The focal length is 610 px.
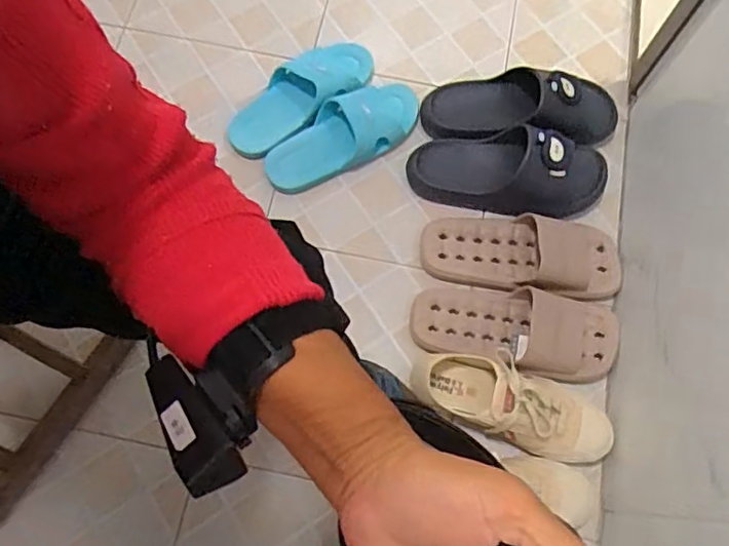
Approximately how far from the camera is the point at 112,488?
77.1 centimetres

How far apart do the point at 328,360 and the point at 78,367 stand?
601 mm

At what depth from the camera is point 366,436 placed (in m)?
0.273

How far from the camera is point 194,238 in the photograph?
31.3 centimetres

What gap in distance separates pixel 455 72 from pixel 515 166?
0.241m

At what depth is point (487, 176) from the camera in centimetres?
86.9

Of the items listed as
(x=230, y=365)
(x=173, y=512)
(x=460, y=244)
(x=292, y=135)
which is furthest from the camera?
(x=292, y=135)

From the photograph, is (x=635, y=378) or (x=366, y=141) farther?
(x=366, y=141)

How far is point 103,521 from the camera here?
2.485ft

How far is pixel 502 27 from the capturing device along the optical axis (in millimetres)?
1019

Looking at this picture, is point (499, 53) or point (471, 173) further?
point (499, 53)

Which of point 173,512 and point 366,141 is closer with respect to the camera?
point 173,512

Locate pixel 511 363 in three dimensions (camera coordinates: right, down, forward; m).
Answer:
(0.180, 0.111, 0.751)

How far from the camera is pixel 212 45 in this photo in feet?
3.412

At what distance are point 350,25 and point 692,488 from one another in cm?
84.2

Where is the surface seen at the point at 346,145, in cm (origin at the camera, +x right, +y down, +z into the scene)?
(-2.7, -19.4, 93.1)

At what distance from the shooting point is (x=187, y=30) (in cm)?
106.3

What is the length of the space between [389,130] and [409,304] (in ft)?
0.853

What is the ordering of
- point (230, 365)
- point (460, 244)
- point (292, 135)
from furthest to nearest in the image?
point (292, 135), point (460, 244), point (230, 365)

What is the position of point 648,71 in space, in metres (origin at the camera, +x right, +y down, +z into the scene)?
(0.410, -0.291, 0.887)

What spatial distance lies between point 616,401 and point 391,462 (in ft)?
2.098

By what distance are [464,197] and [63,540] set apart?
68.0cm

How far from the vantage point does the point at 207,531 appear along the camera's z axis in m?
0.756
